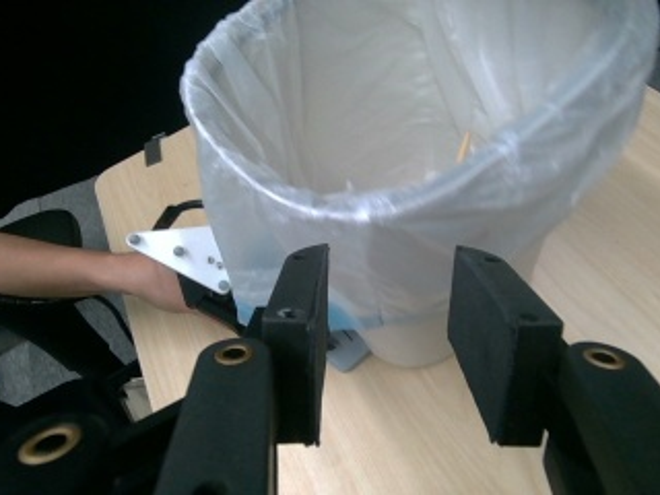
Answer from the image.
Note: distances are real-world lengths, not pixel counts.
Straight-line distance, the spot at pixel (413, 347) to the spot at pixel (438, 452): 88 mm.
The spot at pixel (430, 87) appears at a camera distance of 359 mm.
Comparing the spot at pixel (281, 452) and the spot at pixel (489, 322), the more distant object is the spot at pixel (281, 452).
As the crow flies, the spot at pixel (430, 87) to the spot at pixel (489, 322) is 317 mm.
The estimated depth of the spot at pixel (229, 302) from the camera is 352 mm.
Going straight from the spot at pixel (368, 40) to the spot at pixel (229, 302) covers 220 mm.
